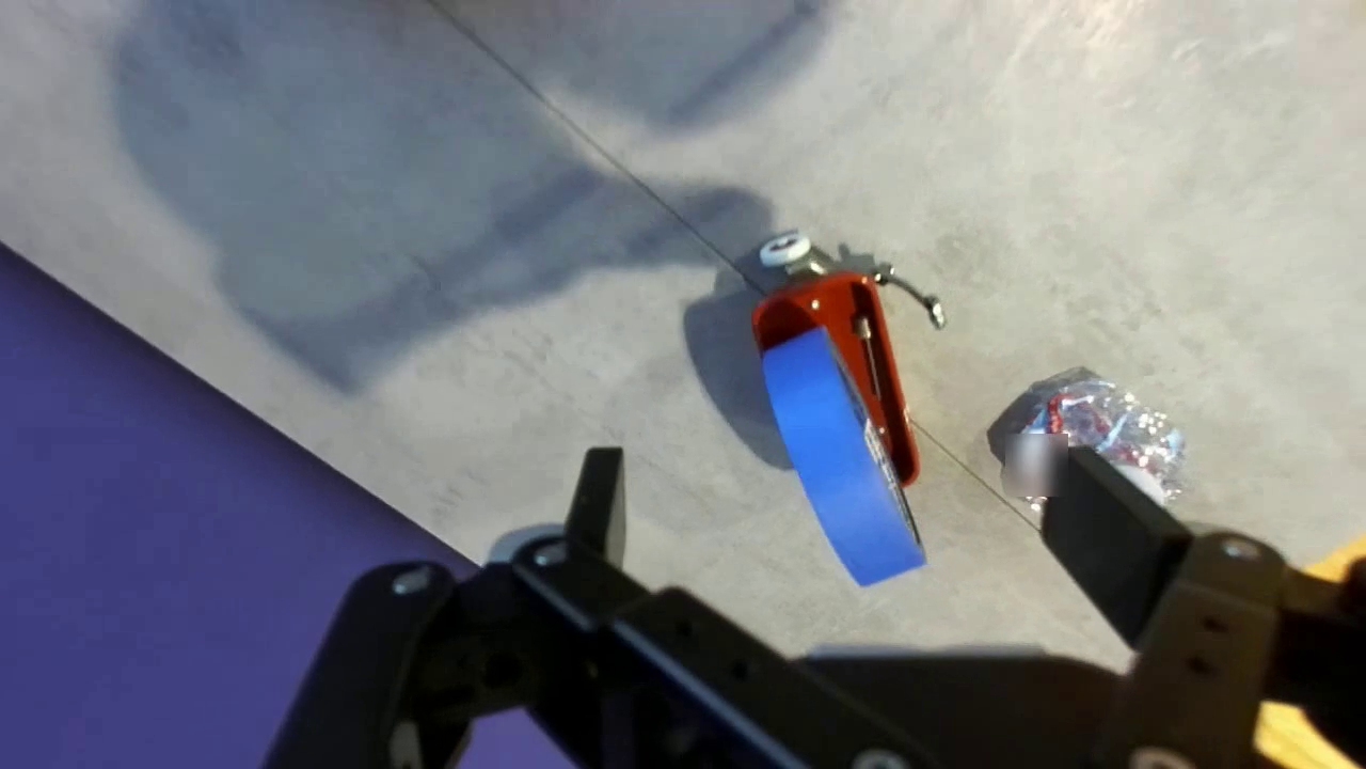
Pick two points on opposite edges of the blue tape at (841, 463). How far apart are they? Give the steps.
True size ≈ 8.9 cm
Edges: (786, 341), (892, 576)
Apparent size = sqrt((892 - 786)^2 + (576 - 341)^2) = 258 px
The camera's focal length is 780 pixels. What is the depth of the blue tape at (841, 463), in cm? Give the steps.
Depth = focal length * true size / apparent size = 780 * 8.9 / 258 = 26.9 cm
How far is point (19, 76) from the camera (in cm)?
33.5
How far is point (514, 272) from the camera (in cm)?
35.1
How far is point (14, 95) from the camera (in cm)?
33.9
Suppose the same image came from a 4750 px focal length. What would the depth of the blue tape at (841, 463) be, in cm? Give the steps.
Depth = focal length * true size / apparent size = 4750 * 8.9 / 258 = 163.9 cm
